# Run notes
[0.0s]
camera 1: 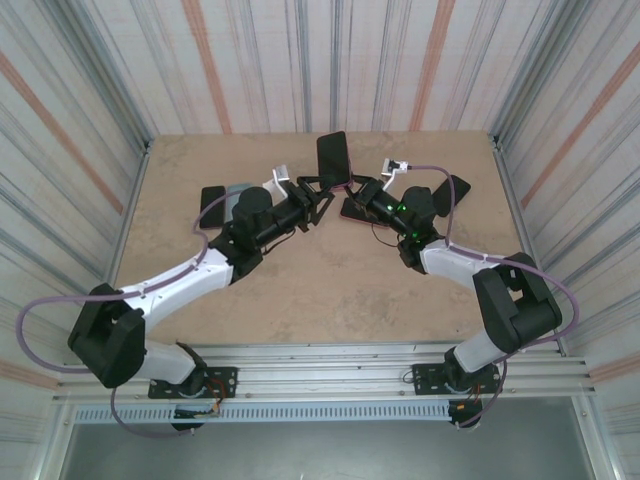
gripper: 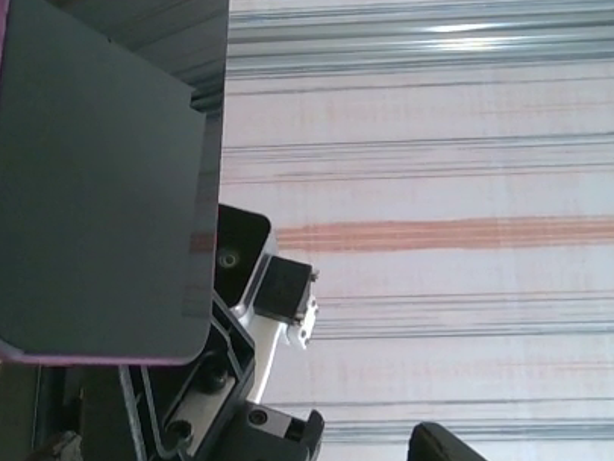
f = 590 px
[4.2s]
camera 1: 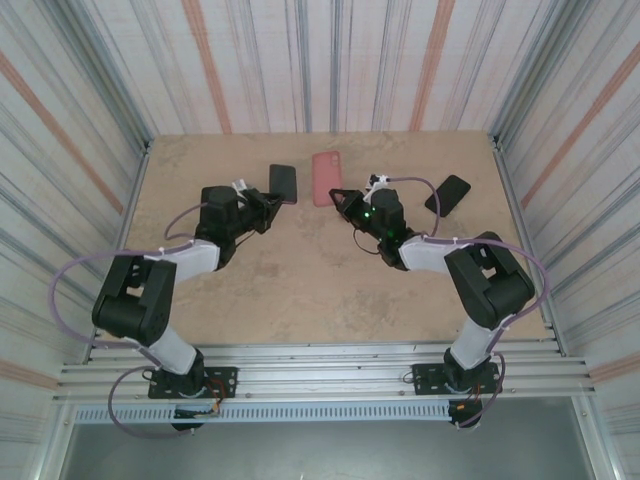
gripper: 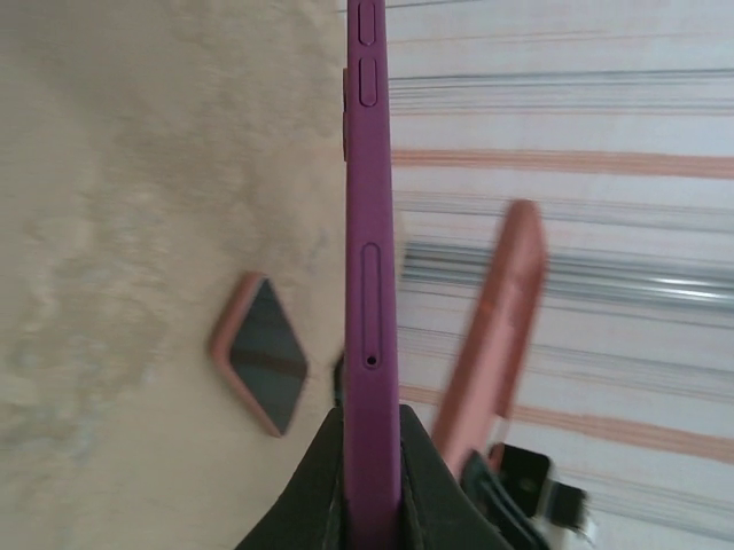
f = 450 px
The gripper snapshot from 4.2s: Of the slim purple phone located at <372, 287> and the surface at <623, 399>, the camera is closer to the slim purple phone located at <372, 287>.
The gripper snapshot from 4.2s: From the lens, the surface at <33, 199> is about 166 mm away.
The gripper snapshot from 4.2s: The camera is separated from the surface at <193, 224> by 255 mm.
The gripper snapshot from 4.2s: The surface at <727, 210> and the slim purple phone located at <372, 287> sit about 696 mm from each other.
